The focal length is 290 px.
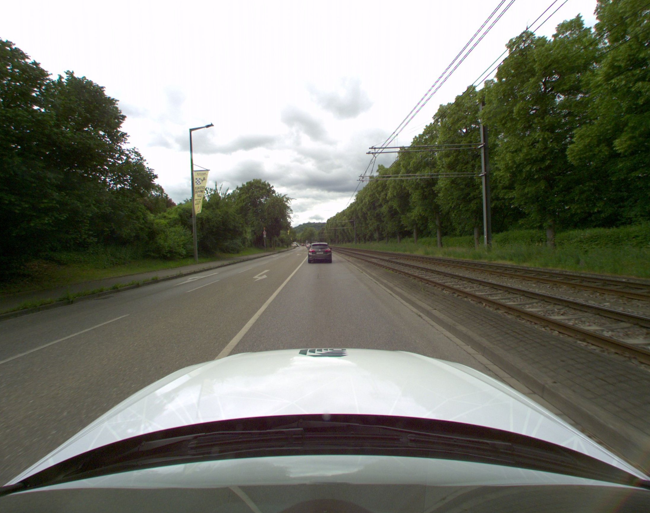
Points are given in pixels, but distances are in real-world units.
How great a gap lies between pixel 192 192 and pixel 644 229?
26.7 meters

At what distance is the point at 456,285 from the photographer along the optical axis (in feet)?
32.2

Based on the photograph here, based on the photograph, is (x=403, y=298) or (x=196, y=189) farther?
(x=196, y=189)

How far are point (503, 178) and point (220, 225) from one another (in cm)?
2356

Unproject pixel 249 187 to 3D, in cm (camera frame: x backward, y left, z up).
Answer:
(-5857, 1574, 1414)

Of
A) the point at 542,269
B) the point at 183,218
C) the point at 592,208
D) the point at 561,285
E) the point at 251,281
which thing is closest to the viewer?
the point at 561,285

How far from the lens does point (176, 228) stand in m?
24.2

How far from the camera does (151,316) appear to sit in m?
6.26

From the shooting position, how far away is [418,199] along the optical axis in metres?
33.1

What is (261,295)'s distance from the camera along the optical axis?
8.29 meters

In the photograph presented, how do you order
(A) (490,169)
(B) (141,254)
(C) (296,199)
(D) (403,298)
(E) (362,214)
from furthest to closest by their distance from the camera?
(E) (362,214) → (C) (296,199) → (A) (490,169) → (B) (141,254) → (D) (403,298)

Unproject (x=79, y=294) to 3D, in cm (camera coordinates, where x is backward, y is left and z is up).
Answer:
(-895, 770, -118)

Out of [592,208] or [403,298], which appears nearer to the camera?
[403,298]

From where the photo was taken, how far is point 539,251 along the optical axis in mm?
15399

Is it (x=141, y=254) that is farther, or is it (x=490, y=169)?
(x=490, y=169)

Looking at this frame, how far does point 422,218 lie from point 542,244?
19.6 meters

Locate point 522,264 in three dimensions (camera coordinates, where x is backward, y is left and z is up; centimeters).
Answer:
(-1438, -963, -38)

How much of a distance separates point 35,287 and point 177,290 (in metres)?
5.28

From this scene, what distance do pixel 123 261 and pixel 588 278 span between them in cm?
2202

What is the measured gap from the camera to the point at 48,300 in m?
8.00

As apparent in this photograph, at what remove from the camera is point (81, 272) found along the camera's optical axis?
44.7ft

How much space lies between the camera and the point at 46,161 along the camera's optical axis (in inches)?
332

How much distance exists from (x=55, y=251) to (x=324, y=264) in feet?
48.7
